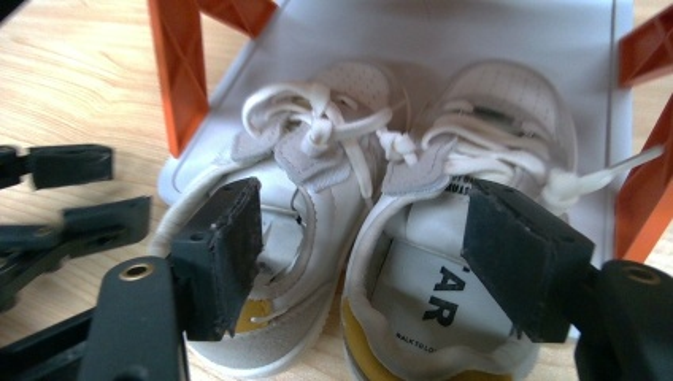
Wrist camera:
Q: From this vantage point, how far off is pixel x=196, y=69?
Options: 10.9 centimetres | 20.8 centimetres
A: 20.8 centimetres
Q: What's the distance from my viewpoint to pixel x=615, y=127?
Options: 17.6 centimetres | 29.4 centimetres
A: 17.6 centimetres
Q: please estimate depth for pixel x=607, y=191
Options: 29.3 centimetres | 16.1 centimetres
A: 16.1 centimetres
